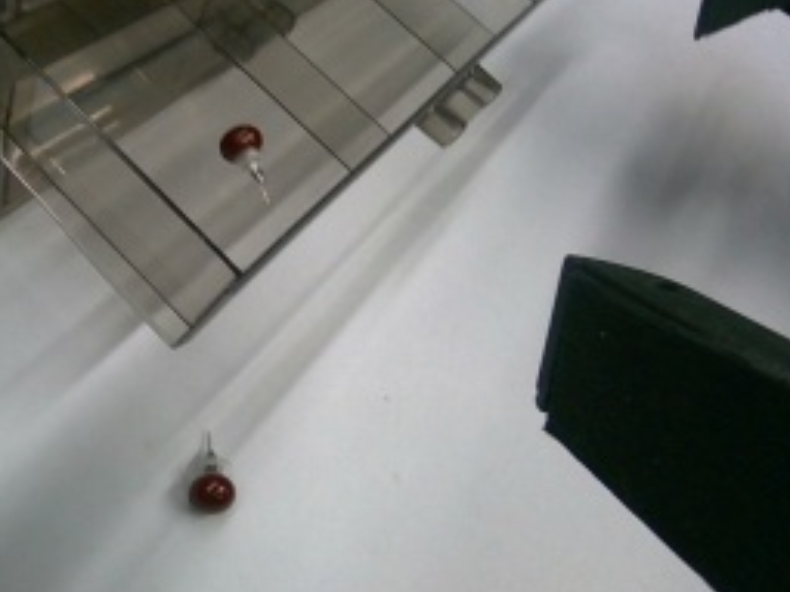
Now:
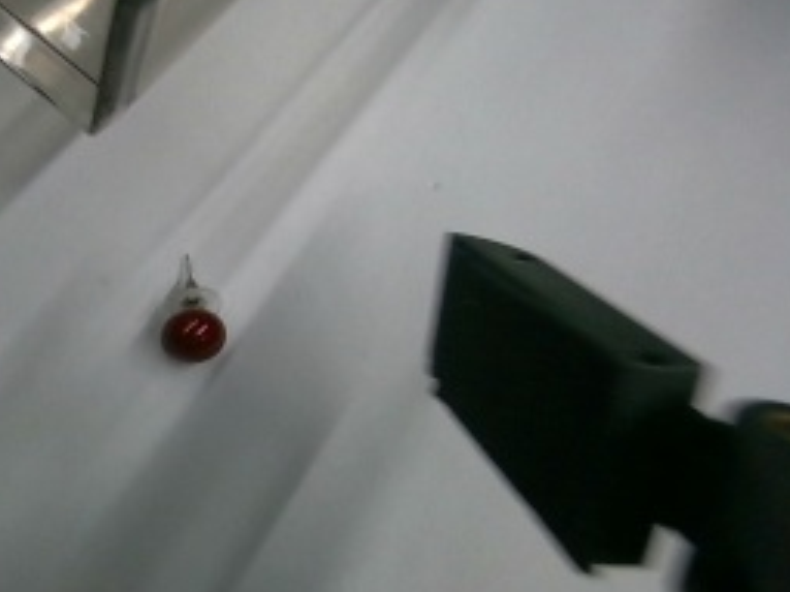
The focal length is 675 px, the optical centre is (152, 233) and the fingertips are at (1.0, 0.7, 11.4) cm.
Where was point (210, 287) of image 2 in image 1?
[224, 457]
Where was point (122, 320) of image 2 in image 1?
[158, 477]
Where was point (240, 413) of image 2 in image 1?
[241, 558]
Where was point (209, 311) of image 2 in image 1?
[224, 475]
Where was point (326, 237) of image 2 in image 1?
[307, 427]
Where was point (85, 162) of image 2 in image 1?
[139, 352]
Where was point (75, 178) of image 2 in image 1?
[131, 364]
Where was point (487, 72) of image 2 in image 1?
[424, 316]
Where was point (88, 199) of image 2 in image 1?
[139, 381]
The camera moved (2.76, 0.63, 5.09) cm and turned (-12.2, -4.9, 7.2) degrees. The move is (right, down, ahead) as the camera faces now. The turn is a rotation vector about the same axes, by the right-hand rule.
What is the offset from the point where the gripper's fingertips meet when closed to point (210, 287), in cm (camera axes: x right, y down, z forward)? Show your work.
Match in image 1: (224, 457)
Lens distortion: small
Corrected for the turn = (224, 457) rotated by (12.2, 4.9, -7.2) degrees = (297, 294)
Disparity in x = 297 - 210 = 87 px
Pixels from centre = 297 - 152 = 145 px
Depth = (focal length * move right - pixels from centre * move ahead) / disparity = (675 * 2.76 - 145 * 5.09) / 87 = (1863 - 738.05) / 87 = 1124.95 / 87 = 12.9 cm
Right of the camera = (x - centre x) * depth / focal length = (210 - 152) * 12.9 / 675 = 1.1 cm
Down from the camera = (y - centre y) * depth / focal length = (287 - 233) * 12.9 / 675 = 1.0 cm
From the fingertips = (right, down, depth) - fingertips = (1.1, 1.0, 12.9) - (1.0, 0.7, 11.4) = (0.1, 0.3, 1.5) cm
Is that point where the fingertips would close? maybe
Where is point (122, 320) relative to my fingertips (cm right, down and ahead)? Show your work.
Match in image 1: (158, 477)
Lens distortion: small
Corrected for the turn = (158, 477) rotated by (12.2, 4.9, -7.2) degrees = (235, 319)
Disparity in x = 235 - 122 = 113 px
Pixels from centre = 235 - 152 = 83 px
Depth = (focal length * move right - pixels from centre * move ahead) / disparity = (675 * 2.76 - 83 * 5.09) / 113 = (1863 - 422.47) / 113 = 1440.53 / 113 = 12.7 cm
Right of the camera = (x - centre x) * depth / focal length = (122 - 152) * 12.7 / 675 = -0.6 cm
Down from the camera = (y - centre y) * depth / focal length = (320 - 233) * 12.7 / 675 = 1.6 cm
From the fingertips = (right, down, depth) - fingertips = (-0.6, 1.6, 12.7) - (1.0, 0.7, 11.4) = (-1.6, 0.9, 1.3) cm
Is that point where the fingertips would close? maybe
